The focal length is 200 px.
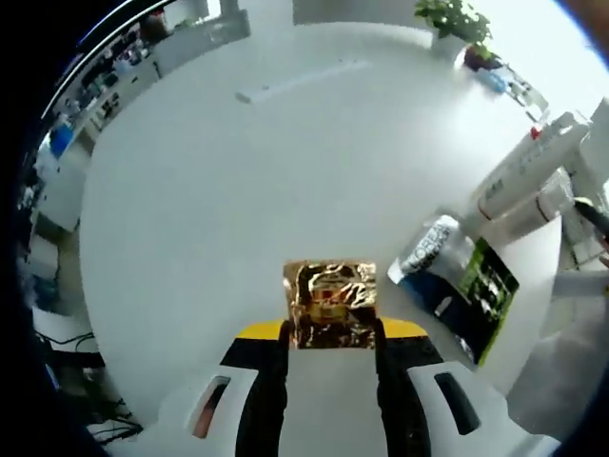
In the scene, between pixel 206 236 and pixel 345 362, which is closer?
pixel 345 362

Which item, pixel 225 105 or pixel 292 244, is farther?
pixel 225 105

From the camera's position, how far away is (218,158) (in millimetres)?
212

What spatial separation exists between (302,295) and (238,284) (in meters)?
0.072

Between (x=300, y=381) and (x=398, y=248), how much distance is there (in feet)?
0.481

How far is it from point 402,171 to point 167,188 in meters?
0.288

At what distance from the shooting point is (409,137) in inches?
9.16

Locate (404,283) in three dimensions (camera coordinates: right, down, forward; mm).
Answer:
(71, 43, 163)

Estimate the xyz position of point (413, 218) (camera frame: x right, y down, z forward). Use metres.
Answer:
(0.090, -0.016, 0.189)

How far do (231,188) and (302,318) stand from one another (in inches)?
6.00

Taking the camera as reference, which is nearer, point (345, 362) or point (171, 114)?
point (345, 362)

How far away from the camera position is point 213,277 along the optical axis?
163 mm

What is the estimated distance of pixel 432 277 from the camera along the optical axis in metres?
0.164

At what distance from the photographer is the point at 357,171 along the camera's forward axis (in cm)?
20.7

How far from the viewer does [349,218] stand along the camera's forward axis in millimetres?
187

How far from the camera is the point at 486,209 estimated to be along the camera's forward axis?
15.0 cm

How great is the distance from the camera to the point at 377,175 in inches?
8.10

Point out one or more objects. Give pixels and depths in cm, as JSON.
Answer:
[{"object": "gold foil packet", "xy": [330, 303], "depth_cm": 11.8}]
